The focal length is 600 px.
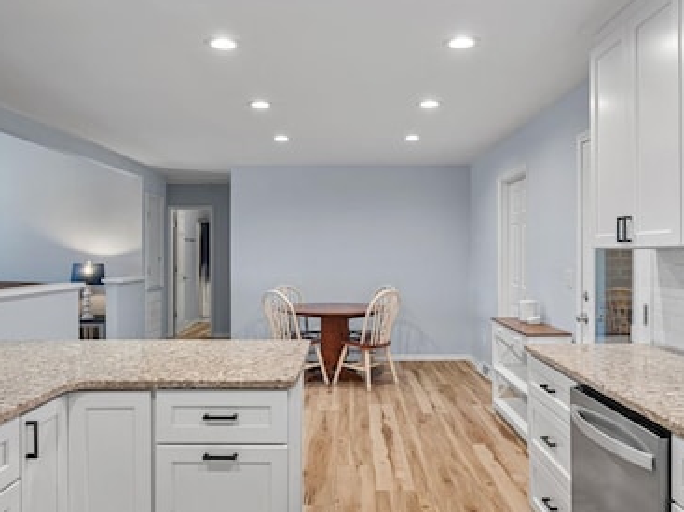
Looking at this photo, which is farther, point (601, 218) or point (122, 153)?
point (122, 153)

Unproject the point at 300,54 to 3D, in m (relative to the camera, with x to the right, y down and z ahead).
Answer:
(-0.21, -1.04, 3.05)

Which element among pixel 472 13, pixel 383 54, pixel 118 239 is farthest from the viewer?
pixel 118 239

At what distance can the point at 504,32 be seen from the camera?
2.78 metres

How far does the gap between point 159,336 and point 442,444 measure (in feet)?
17.2

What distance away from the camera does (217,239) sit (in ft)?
30.1

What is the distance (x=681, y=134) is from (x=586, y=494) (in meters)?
1.28

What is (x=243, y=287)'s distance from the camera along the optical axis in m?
7.03

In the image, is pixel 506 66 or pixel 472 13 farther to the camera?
pixel 506 66

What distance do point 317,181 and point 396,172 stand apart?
36.2 inches

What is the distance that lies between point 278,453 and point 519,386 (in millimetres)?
2624

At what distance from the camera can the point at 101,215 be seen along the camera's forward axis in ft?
25.4

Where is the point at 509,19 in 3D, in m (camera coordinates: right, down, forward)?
(0.73, -1.03, 2.62)

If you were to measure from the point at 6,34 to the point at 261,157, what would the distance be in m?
3.74

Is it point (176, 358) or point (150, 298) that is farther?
point (150, 298)

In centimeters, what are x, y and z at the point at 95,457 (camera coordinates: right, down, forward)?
(-82, 67, 199)

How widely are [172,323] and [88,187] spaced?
241cm

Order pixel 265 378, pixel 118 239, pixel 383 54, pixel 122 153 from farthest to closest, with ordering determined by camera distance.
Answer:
pixel 118 239 → pixel 122 153 → pixel 383 54 → pixel 265 378

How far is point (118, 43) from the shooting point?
9.44ft

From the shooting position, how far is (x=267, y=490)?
2.01m

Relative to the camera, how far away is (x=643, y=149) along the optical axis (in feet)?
7.57

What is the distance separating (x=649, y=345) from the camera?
2793mm

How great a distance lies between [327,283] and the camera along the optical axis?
705 centimetres
